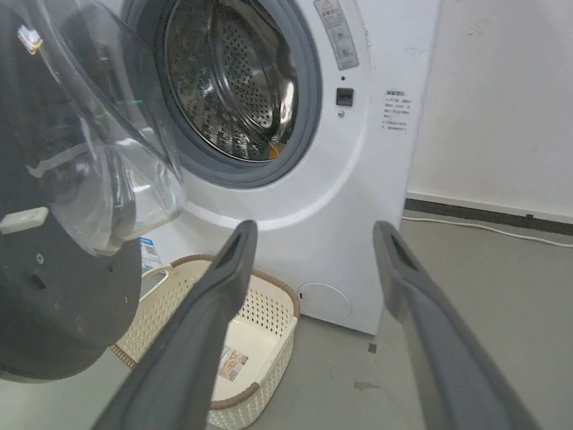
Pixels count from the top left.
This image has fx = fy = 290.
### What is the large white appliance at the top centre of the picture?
It is a front-loading washing machine.

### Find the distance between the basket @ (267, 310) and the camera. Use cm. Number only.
60.3

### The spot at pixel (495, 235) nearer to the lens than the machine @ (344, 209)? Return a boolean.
False

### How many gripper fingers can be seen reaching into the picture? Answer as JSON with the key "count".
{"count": 2}

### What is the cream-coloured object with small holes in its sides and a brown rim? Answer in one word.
Basket

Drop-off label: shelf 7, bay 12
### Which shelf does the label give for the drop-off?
The label gives shelf 7.

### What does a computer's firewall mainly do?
Filters network traffic

